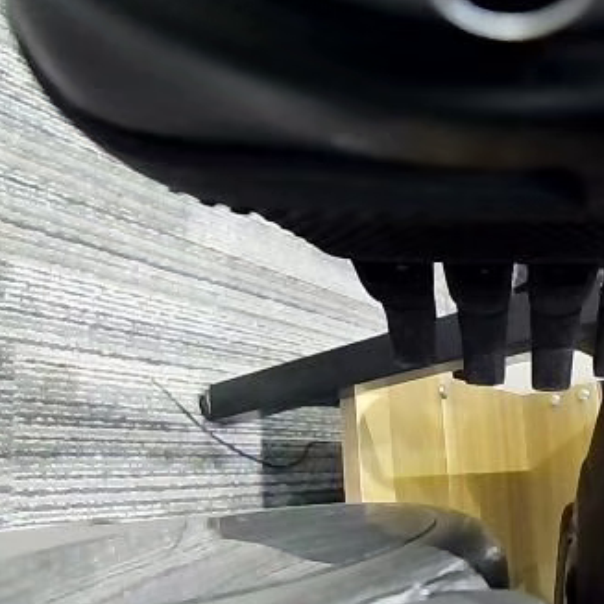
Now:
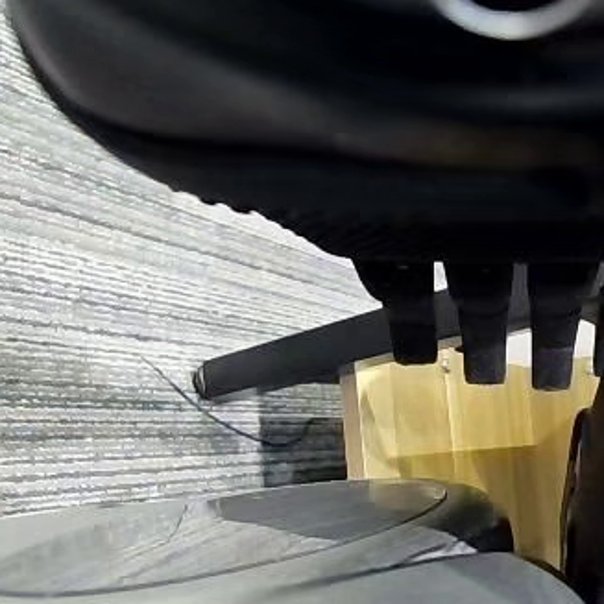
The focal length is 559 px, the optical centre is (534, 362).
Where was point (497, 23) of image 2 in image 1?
on the gripper
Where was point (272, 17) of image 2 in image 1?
on the gripper
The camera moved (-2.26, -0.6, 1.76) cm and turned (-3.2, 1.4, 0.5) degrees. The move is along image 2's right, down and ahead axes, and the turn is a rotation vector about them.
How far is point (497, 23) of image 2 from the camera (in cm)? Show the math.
In image 1: it moves with the camera, so can't triangulate
Estimated depth ≈ 4.5 cm
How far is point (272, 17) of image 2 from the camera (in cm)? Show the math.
In image 1: it moves with the camera, so can't triangulate
Estimated depth ≈ 4.5 cm
